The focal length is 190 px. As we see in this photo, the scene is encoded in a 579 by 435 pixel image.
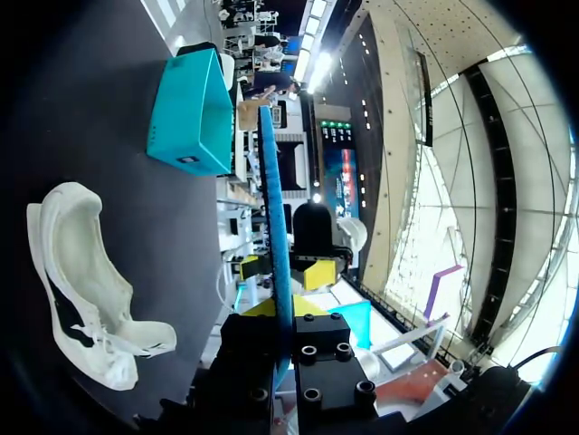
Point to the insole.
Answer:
(276, 227)

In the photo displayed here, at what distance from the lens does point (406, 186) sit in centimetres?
511.3

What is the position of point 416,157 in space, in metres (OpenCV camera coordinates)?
(3.897, -1.962, 4.601)

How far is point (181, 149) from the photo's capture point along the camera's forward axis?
355mm

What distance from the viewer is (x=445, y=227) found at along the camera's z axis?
12.490 ft

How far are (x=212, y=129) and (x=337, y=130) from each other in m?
6.766

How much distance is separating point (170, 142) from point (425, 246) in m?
5.860

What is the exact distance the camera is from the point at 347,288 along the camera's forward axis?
17.522 feet

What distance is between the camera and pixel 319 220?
11.44 inches

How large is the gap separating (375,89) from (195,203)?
22.815 feet

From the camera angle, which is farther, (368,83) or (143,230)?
(368,83)

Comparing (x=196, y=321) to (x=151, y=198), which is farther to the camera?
(x=196, y=321)

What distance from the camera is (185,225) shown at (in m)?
0.575

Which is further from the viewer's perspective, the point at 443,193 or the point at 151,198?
the point at 443,193

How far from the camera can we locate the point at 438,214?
4050 millimetres

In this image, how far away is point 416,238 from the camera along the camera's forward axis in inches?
185.01

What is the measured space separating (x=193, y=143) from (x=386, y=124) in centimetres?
637.9

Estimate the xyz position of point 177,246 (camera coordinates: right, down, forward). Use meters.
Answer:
(-0.329, 0.071, 0.503)
